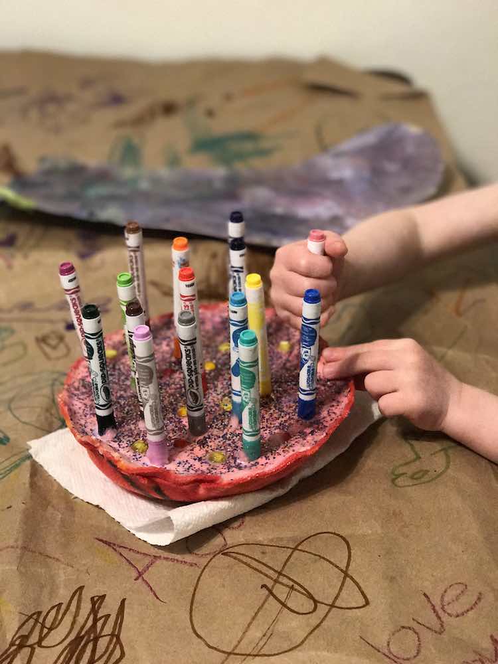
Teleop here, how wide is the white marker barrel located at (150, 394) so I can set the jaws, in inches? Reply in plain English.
I'd say 0.5 inches.
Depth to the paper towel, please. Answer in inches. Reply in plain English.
Roughly 27.9 inches.
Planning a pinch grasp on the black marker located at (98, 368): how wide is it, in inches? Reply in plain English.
Approximately 0.5 inches.
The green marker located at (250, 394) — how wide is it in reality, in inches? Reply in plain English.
Looks like 0.4 inches.
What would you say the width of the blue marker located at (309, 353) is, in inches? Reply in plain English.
Maybe 0.4 inches.
